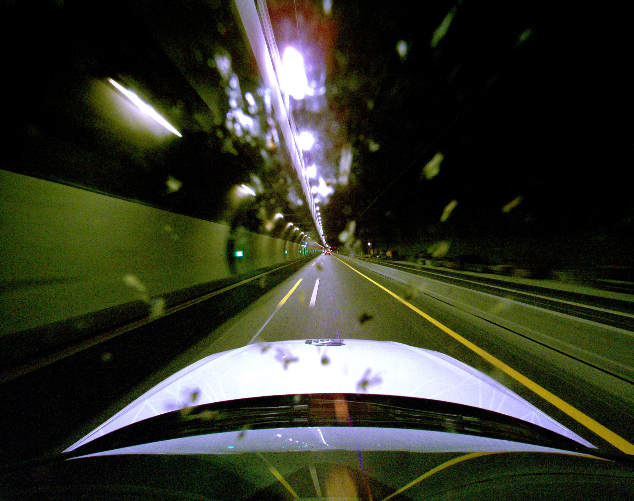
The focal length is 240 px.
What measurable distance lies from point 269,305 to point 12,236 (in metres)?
5.29

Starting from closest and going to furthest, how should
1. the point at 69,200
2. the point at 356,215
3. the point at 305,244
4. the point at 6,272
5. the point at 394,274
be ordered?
the point at 6,272 → the point at 69,200 → the point at 394,274 → the point at 356,215 → the point at 305,244

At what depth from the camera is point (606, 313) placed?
5388mm

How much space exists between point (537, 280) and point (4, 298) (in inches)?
651

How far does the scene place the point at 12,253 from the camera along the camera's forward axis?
459 cm

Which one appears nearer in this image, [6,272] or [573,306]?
[6,272]

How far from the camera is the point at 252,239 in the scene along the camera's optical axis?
19.5m

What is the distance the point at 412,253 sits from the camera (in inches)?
1155

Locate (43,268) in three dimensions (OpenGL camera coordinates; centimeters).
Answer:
(-596, -42, -509)

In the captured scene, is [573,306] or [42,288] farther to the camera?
[573,306]

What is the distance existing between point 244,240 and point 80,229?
11.8 m

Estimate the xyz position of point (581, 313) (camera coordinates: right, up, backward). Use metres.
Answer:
(5.94, -1.45, -5.42)

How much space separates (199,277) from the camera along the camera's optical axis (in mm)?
10999

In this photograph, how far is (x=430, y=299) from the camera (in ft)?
23.6

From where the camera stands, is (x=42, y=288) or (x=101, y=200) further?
(x=101, y=200)

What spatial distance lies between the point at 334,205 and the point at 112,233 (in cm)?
3071

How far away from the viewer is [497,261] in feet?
48.6

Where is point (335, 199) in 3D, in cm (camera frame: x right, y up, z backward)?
(180, 635, -3102)

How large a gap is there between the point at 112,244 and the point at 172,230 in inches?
105

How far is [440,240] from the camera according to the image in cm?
2232

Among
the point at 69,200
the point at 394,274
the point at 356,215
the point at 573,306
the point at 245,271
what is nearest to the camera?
the point at 69,200

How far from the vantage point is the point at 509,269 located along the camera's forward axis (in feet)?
40.5

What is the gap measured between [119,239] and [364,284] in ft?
28.7
